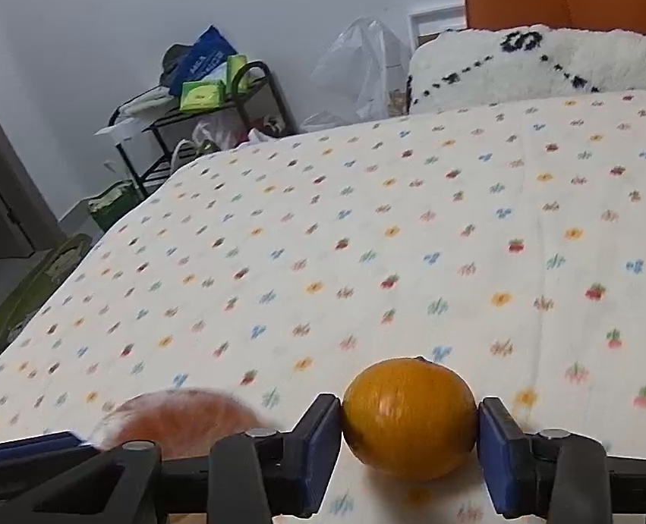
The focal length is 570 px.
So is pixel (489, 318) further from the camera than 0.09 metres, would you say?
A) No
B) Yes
B) Yes
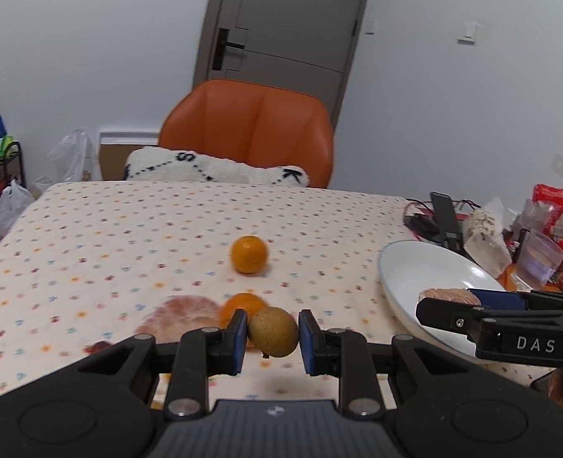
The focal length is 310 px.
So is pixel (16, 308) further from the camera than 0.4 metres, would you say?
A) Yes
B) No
B) No
